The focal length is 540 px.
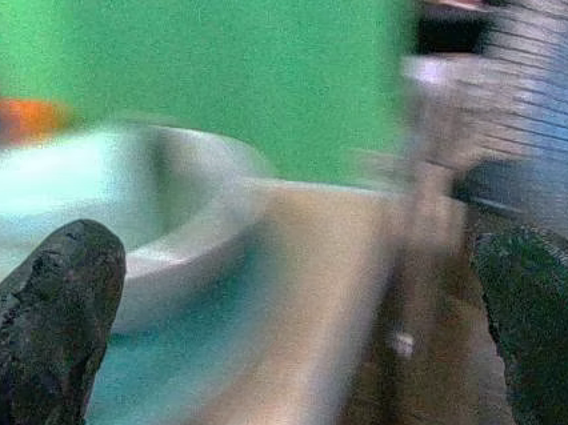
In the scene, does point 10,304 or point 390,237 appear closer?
point 10,304

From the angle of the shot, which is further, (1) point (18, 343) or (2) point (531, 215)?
(2) point (531, 215)

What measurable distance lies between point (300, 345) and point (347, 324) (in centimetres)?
2.7

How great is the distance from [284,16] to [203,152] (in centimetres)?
10.0

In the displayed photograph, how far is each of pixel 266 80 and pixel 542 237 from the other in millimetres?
286

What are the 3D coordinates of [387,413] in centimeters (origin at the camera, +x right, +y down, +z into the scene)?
(16.7, 32.8, 88.1)

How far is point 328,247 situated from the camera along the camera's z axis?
1.049ft

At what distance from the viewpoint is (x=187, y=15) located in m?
0.352

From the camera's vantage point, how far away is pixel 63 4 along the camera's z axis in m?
0.383

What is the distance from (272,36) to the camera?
33.6cm

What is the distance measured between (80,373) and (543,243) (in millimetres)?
73

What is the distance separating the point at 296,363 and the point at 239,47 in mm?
208

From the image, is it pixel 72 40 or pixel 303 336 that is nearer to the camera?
pixel 303 336

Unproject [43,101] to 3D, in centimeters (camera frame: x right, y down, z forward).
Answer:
(-19.6, -9.0, 42.7)

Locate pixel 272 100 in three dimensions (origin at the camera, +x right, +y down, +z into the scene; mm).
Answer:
(-8, -75, 357)

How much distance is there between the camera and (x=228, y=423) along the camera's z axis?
0.214m

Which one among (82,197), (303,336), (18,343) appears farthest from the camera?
(303,336)

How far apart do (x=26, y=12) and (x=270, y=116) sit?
0.210 meters

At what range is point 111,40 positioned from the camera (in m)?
0.382

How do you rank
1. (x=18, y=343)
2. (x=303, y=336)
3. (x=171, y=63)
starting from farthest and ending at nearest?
(x=171, y=63) > (x=303, y=336) > (x=18, y=343)

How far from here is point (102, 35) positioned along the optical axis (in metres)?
0.383

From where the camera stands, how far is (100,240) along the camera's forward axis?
9.3cm

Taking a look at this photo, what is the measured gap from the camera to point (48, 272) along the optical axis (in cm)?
7.5
